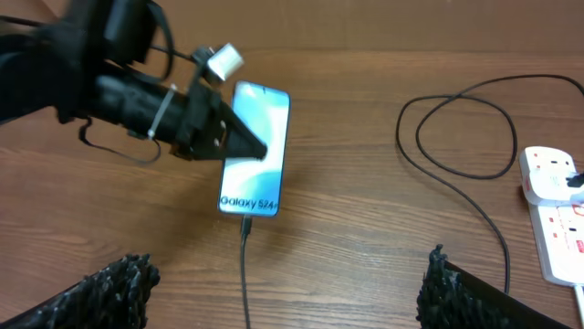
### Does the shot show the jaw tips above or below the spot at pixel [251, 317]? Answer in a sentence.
The jaw tips appear above the spot at pixel [251, 317] in the shot.

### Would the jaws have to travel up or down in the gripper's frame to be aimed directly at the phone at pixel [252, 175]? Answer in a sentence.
For pointing at the phone at pixel [252, 175], the required vertical shift in the gripper frame is down.

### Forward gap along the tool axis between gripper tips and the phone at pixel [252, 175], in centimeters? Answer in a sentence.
Depth-wise, along the approach, the phone at pixel [252, 175] lies in front of the fingers by 23.6cm.

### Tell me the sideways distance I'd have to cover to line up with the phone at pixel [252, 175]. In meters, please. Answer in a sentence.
The arm's lateral step to align the jaws with the phone at pixel [252, 175] is 0.045m to the left.

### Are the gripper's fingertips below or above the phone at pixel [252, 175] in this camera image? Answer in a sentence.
In the camera image, the gripper's fingertips are below the phone at pixel [252, 175].

